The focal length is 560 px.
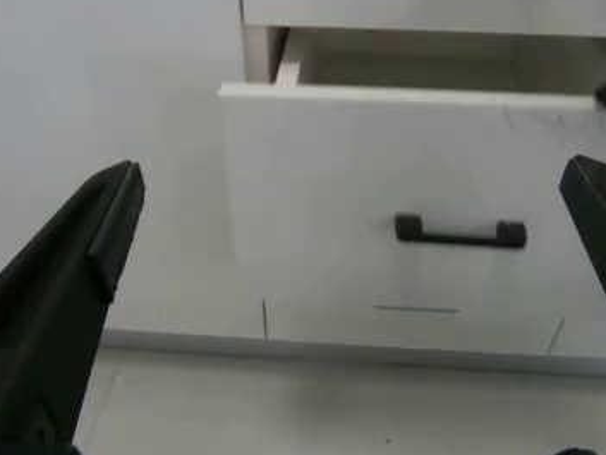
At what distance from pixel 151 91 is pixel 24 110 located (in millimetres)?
129

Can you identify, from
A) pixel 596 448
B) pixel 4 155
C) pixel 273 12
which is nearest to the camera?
pixel 273 12

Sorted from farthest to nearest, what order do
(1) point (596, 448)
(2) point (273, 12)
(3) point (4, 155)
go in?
(1) point (596, 448) → (3) point (4, 155) → (2) point (273, 12)

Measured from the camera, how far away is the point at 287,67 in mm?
501

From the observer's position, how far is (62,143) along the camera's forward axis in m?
0.567

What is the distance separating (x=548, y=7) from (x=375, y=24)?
5.57 inches

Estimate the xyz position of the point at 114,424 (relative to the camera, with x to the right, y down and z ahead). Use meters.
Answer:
(-0.243, 0.255, 0.748)

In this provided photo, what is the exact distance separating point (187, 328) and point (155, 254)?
4.94 inches

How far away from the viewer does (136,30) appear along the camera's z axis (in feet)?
1.616

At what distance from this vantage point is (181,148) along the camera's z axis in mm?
562

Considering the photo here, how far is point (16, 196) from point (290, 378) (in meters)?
0.414

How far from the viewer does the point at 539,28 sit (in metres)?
0.466

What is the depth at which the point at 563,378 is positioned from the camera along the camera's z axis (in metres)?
0.781

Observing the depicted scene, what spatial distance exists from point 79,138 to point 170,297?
0.737 feet

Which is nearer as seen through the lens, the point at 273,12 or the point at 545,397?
the point at 273,12

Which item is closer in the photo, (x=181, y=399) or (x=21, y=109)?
(x=21, y=109)

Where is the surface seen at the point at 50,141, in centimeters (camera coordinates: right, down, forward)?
(-24.9, -8.5, 56.9)

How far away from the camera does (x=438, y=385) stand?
77.7 cm

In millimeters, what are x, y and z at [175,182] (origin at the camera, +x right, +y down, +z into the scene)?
(-129, -45, 587)

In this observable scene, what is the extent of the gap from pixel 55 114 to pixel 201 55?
0.526 feet

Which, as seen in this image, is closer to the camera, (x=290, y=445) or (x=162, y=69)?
(x=162, y=69)

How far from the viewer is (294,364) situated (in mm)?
798

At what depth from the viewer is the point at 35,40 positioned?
0.506 m
